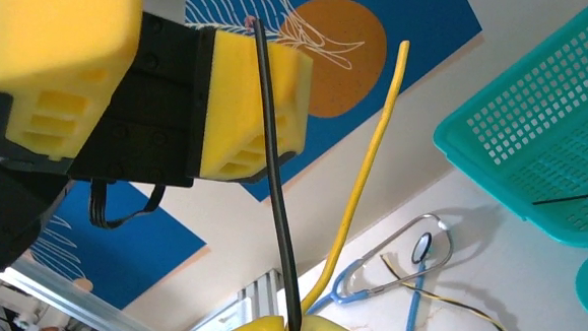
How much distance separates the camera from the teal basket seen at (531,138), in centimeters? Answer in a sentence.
The distance from the camera to the teal basket seen at (531,138) is 51.6cm.

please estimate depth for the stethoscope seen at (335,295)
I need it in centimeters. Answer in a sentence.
The picture puts the stethoscope seen at (335,295) at a depth of 58.3cm.

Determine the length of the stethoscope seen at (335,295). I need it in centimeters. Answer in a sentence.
The object referred to as the stethoscope seen at (335,295) is roughly 18.1cm long.

